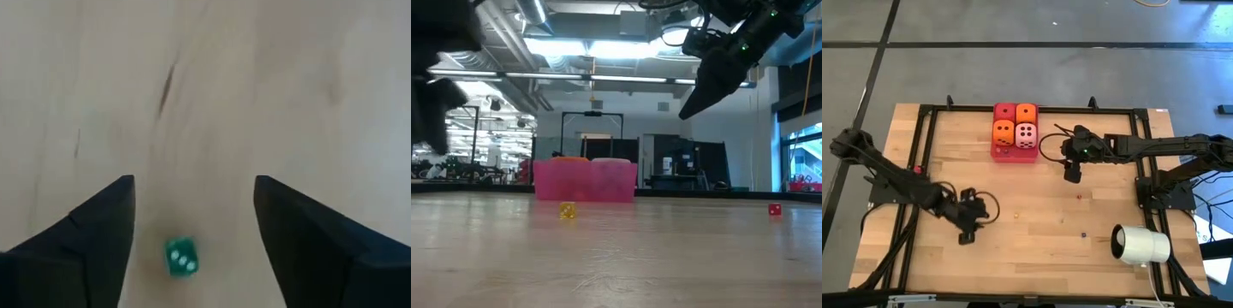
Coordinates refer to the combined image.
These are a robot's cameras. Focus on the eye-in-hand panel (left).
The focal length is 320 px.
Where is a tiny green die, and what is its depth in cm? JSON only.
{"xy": [181, 256], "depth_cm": 15.9}
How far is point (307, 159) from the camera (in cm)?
18.8
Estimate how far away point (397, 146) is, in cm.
20.2
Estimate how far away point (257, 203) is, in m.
0.105
